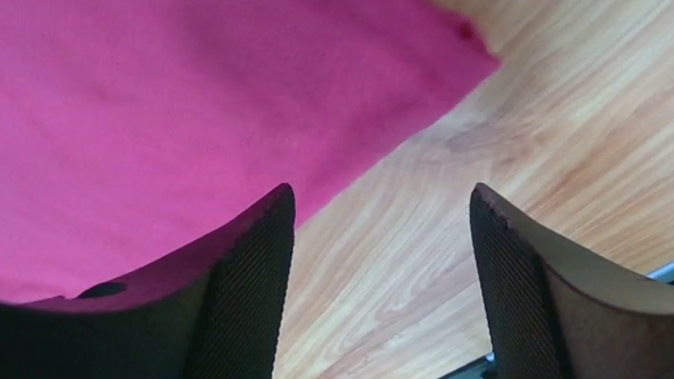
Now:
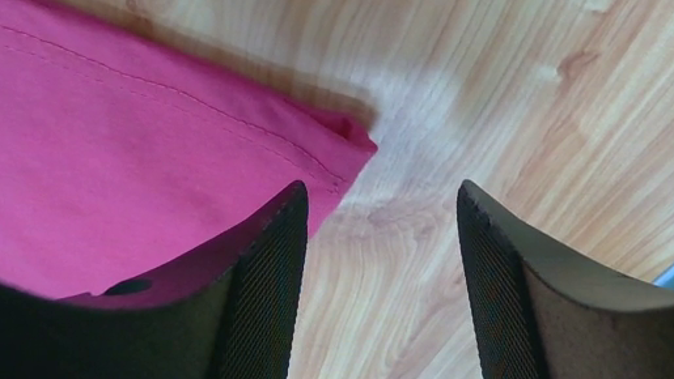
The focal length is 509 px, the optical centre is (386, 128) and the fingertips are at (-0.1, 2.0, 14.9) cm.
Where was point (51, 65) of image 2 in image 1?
out of view
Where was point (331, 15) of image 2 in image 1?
out of view
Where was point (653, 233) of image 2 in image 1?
out of view
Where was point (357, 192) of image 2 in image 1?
[446, 112]
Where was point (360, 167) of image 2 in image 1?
[466, 84]
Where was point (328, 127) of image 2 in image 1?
[447, 30]
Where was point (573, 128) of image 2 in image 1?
out of view
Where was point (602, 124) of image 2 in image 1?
out of view
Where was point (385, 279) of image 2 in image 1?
[442, 208]
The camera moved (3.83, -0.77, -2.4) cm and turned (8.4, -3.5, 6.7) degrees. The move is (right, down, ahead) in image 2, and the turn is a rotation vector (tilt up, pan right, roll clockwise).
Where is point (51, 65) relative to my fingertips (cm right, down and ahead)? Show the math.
In image 1: out of view, so can't triangulate
Estimated depth: about 14.5 cm
Right of the camera: about -9.7 cm
Down from the camera: about -1.8 cm
From the fingertips = (right, down, depth) - fingertips = (-9.7, -1.8, 14.5) - (-0.1, 2.0, 14.9) = (-9.6, -3.8, -0.4) cm
Between the fingers? no
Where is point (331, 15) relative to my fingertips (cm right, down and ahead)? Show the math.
In image 1: out of view, so can't triangulate
Estimated depth: about 13.4 cm
Right of the camera = (x - centre x) * depth / focal length = (331 - 386) * 13.4 / 509 = -1.4 cm
Down from the camera = (y - centre y) * depth / focal length = (15 - 128) * 13.4 / 509 = -3.0 cm
From the fingertips = (right, down, depth) - fingertips = (-1.4, -3.0, 13.4) - (-0.1, 2.0, 14.9) = (-1.3, -5.0, -1.5) cm
Between the fingers? no
